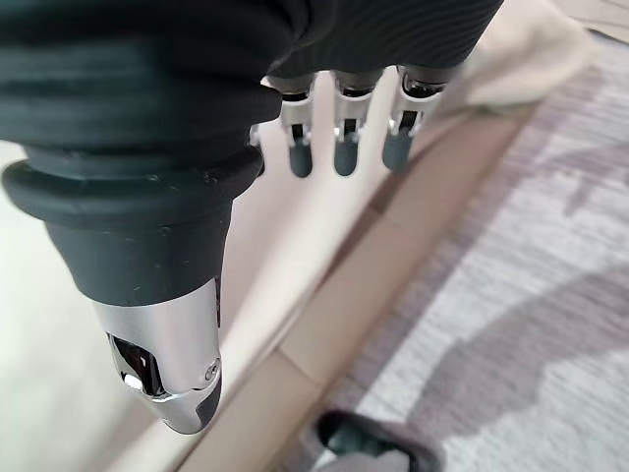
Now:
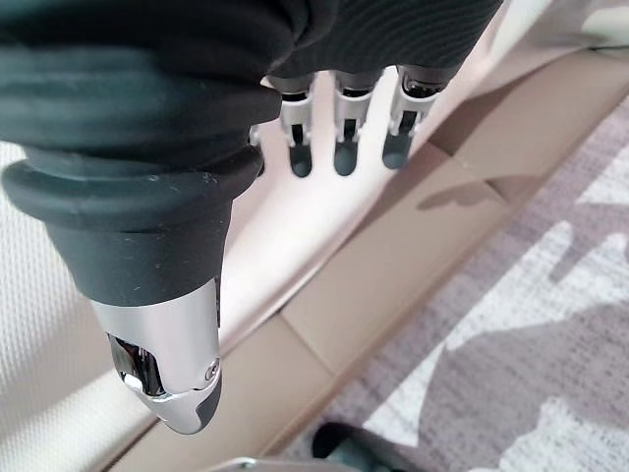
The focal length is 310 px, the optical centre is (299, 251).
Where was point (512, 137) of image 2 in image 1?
[435, 187]
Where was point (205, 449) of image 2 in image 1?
[239, 452]
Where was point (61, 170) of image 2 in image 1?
on the gripper
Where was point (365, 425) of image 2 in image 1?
[356, 410]
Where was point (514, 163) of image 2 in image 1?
[438, 209]
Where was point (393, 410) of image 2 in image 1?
[376, 396]
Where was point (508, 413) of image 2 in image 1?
[462, 387]
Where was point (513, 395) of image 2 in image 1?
[465, 373]
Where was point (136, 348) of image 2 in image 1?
on the gripper
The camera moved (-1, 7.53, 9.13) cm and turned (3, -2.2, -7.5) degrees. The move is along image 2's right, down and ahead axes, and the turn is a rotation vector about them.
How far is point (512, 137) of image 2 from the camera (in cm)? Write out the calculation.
In image 1: (435, 187)
Lens distortion: small
Corrected for the turn = (435, 187) rotated by (-3, 2.2, 7.5) degrees = (455, 222)
Parallax in y = 222 - 137 = 85 px
Pixels from centre = 222 - 251 = -29 px
Depth = (focal length * move down - pixels from centre * move ahead) / parallax = (310 * 7.53 - (-29) * 9.13) / 85 = (2334.3 - (-264.77)) / 85 = 2599.07 / 85 = 30.6 cm
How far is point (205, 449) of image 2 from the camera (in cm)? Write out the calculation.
In image 1: (239, 452)
Lens distortion: small
Corrected for the turn = (239, 452) rotated by (-3, 2.2, 7.5) degrees = (222, 465)
Parallax in x = 222 - 205 = 17 px
Pixels from centre = 222 - 299 = -77 px
Depth = (focal length * move right - pixels from centre * move ahead) / parallax = (310 * (-1) - (-77) * 9.13) / 17 = (-310 - (-703.01)) / 17 = 393.01 / 17 = 23.1 cm
